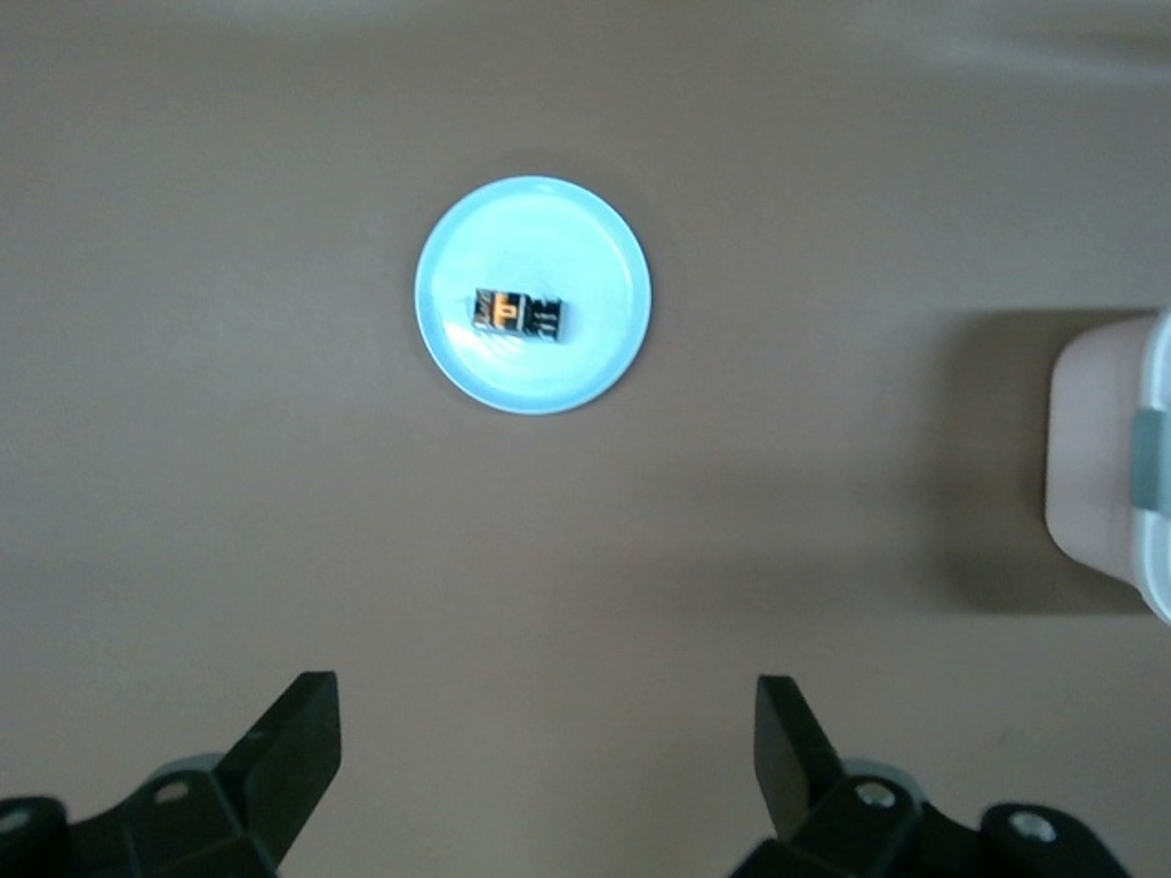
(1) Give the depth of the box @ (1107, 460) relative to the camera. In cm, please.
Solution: 49.8 cm.
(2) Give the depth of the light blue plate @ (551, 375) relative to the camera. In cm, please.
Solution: 58.2 cm.
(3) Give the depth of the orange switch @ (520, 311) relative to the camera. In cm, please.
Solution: 54.3 cm.
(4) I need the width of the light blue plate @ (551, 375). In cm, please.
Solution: 19.0 cm.
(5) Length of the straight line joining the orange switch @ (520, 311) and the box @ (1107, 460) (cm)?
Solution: 43.7 cm.
